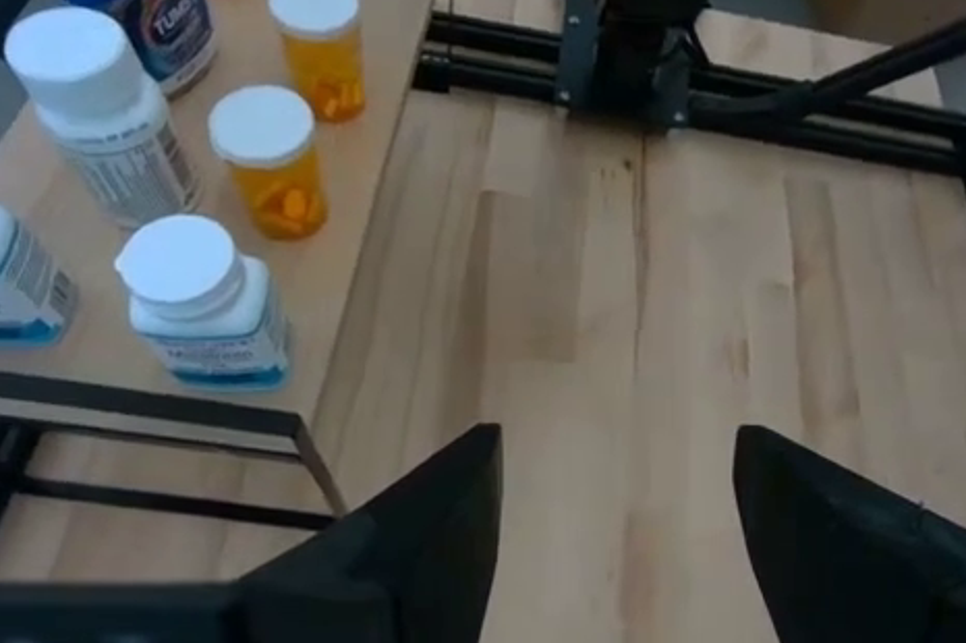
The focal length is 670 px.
how far do the fingers have to go forward to get to the white bottles at <202, 295>
a. 88 mm b. 138 mm c. 217 mm
b
Q: lateral offset of the white bottles at <202, 295> from the end effector's fingertips.
a. left by 144 mm b. right by 144 mm
a
